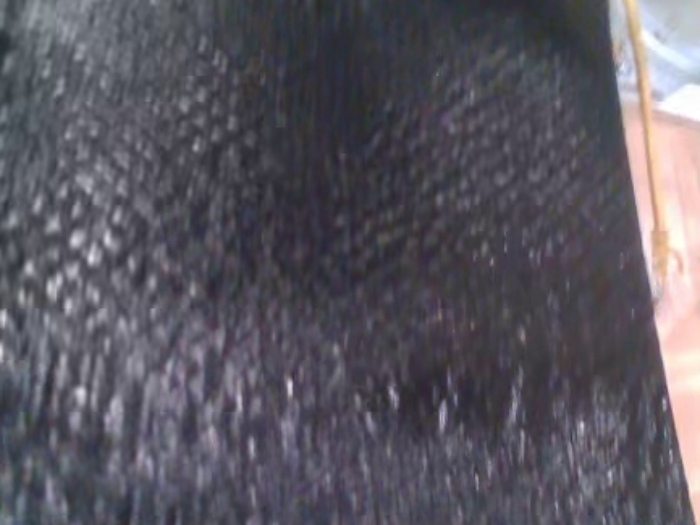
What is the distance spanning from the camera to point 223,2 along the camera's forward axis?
40.4 cm

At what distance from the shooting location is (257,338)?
334 mm

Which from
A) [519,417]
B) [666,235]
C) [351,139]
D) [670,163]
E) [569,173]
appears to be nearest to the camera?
[519,417]

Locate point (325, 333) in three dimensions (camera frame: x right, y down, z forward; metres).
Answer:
(-0.008, 0.025, 0.344)

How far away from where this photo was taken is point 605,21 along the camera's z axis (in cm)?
49.2

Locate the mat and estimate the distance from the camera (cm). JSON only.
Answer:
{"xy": [304, 298], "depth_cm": 34.9}

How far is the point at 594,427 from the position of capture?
363 mm

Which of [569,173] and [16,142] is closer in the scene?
[16,142]

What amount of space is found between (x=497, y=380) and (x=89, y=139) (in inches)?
6.67

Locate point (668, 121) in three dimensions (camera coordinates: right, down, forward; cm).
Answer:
(18.8, -8.3, 58.3)

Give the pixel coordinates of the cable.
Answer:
[644,104]

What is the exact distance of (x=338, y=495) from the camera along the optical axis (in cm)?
31.2

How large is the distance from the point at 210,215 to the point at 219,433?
0.08 m

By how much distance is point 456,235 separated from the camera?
15.32 inches

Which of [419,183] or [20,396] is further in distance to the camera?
[419,183]

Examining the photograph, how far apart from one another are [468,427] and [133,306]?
0.400ft

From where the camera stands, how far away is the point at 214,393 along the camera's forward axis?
0.32 meters

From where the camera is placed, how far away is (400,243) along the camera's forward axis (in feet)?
1.24
